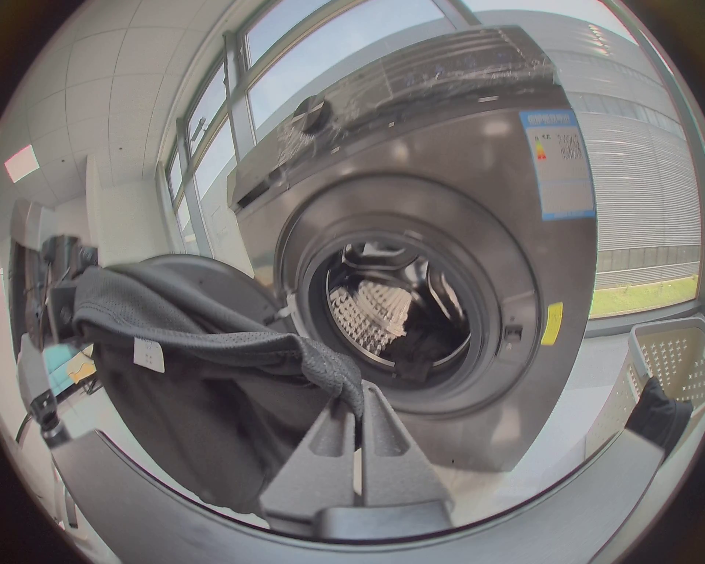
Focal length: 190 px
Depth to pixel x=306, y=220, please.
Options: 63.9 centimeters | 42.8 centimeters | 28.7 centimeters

28.7 centimeters

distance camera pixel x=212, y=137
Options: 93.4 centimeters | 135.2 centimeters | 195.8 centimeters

135.2 centimeters

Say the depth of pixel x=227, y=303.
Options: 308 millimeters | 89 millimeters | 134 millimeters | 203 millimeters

308 millimeters

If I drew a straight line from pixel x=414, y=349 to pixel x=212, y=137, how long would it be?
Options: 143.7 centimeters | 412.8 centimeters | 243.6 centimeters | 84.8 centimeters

243.6 centimeters

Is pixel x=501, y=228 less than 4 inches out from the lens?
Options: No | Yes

No

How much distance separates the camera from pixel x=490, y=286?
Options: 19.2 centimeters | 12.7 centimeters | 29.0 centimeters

19.2 centimeters

